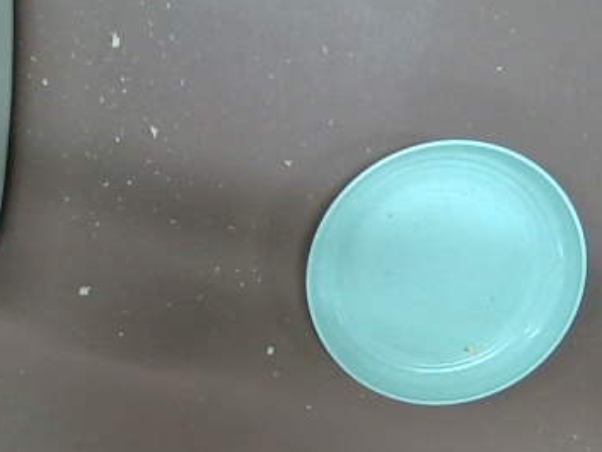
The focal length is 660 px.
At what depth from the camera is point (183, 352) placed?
0.511 meters

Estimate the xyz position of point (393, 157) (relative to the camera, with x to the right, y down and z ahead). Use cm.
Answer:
(6.2, -4.5, 46.2)

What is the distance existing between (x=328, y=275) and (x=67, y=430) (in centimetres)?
25.5

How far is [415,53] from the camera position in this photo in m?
0.468

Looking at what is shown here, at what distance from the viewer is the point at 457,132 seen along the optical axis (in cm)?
48.0

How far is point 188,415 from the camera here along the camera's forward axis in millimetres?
524

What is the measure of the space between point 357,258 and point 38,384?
10.87 inches

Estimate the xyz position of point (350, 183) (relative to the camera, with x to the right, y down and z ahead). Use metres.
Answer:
(0.034, -0.029, 0.468)

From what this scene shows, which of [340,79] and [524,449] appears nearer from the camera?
[340,79]

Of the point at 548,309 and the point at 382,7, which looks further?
the point at 548,309

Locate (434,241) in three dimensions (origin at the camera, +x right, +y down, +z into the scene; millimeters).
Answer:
(96, 12, 492)

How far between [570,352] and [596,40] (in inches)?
8.97

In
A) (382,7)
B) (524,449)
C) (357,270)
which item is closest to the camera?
(382,7)

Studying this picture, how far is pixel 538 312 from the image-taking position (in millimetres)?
501

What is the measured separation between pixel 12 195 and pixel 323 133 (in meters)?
0.232

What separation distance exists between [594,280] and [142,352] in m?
0.349

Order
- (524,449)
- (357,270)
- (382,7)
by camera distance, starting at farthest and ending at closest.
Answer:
(524,449) → (357,270) → (382,7)

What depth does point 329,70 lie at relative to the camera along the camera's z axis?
1.537ft

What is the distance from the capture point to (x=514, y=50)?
469mm

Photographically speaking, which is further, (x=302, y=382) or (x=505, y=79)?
(x=302, y=382)

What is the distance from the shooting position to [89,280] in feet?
1.628

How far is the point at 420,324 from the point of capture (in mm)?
506

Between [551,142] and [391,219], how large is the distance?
0.403 feet
